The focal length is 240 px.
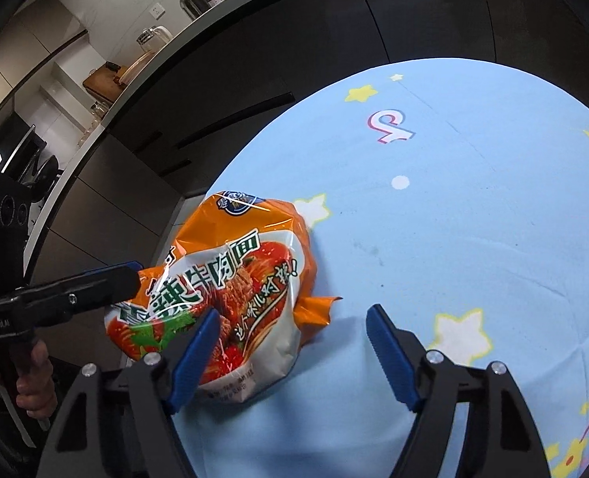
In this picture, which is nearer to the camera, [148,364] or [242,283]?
[148,364]

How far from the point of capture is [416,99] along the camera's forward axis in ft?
0.622

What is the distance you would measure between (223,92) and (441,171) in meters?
0.834

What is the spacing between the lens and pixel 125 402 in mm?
52

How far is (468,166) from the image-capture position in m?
0.134

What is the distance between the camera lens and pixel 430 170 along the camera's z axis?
0.148 metres

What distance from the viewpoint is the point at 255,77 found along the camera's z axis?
66.0cm

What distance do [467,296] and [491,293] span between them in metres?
0.015

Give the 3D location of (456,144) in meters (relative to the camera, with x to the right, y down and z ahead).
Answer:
(0.125, -0.075, 0.147)

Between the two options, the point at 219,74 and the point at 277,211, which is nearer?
the point at 277,211

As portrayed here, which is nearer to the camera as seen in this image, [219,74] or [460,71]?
[460,71]

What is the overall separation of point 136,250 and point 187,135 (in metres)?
0.720

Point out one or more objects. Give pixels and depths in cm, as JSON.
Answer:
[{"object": "wrapper", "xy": [247, 283], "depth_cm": 13.2}]

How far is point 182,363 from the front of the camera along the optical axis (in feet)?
0.230

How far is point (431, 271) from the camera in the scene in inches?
4.64

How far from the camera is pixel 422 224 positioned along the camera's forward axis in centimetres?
13.4

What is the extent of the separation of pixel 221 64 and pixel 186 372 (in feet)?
2.801

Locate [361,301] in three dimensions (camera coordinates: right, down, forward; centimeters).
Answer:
(3.8, 3.5, 12.9)
